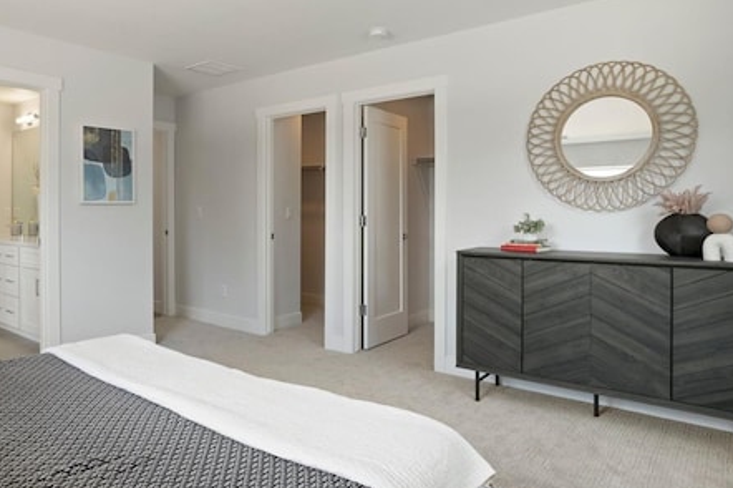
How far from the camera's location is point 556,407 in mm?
3357

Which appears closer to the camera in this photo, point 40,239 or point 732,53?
point 732,53

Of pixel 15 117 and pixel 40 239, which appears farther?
pixel 15 117

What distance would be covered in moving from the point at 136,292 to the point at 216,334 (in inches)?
36.2

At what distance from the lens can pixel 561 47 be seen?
3477 millimetres

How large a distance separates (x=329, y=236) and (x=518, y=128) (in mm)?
1750

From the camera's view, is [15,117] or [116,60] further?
[15,117]

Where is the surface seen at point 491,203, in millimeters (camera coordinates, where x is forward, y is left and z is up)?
(3754, -821, 275)

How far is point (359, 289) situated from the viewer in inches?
178

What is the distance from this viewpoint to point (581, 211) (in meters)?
3.46

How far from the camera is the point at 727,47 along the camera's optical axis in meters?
3.05

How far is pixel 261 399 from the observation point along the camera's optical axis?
5.14 feet

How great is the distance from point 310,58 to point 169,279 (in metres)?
2.93

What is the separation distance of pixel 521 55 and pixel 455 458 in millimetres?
2924

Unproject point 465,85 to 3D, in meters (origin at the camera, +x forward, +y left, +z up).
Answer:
(3.83, -0.67, 1.10)

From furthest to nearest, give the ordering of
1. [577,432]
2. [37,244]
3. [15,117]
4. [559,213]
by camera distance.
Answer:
[15,117] > [37,244] > [559,213] > [577,432]

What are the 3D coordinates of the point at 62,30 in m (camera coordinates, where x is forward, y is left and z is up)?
(3.49, 2.10, 1.48)

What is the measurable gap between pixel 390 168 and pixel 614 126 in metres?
1.89

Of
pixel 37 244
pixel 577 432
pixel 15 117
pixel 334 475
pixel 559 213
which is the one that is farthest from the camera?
pixel 15 117

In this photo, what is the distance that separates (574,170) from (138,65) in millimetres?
3386

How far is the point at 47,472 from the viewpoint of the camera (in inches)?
43.5

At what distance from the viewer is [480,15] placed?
353cm

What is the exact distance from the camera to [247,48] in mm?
4020
